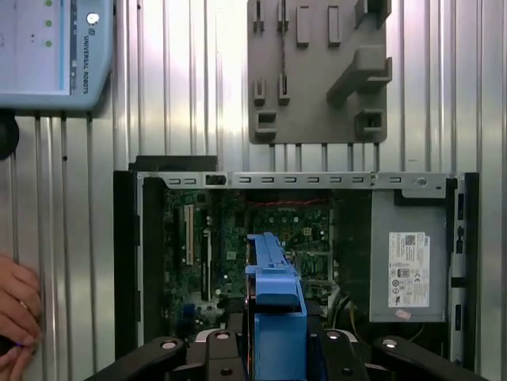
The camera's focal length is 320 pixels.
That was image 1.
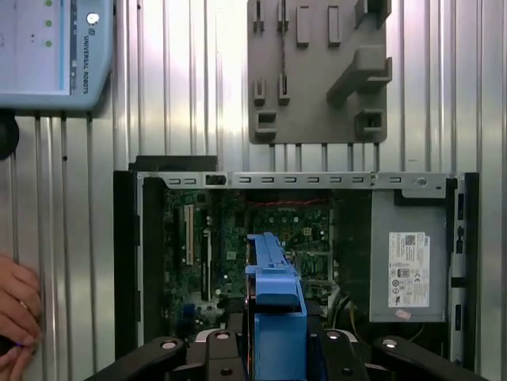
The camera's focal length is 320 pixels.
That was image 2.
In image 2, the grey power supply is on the right.
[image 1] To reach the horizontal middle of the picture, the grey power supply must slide left.
